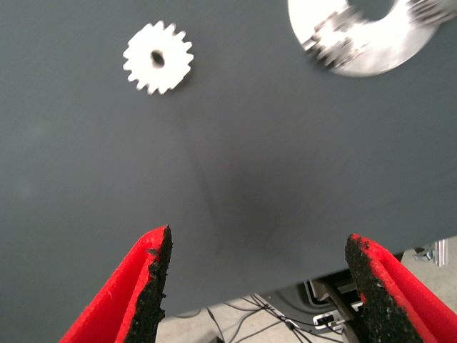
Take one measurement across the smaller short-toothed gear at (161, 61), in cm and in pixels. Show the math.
Actual size: about 5.0 cm
Endpoints: (135, 34), (180, 80)
Size in pixels = sqrt((180 - 135)^2 + (80 - 34)^2) = 64 px
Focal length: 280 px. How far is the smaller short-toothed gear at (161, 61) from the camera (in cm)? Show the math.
Distance from the camera = focal length * actual size / size in pixels = 280 * 5.0 / 64 = 21.9 cm
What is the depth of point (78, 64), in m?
0.25
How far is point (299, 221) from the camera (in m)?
0.30
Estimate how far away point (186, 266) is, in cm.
31.2
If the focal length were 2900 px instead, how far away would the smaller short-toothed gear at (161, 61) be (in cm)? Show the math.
Distance from the camera = focal length * actual size / size in pixels = 2900 * 5.0 / 64 = 226.6 cm
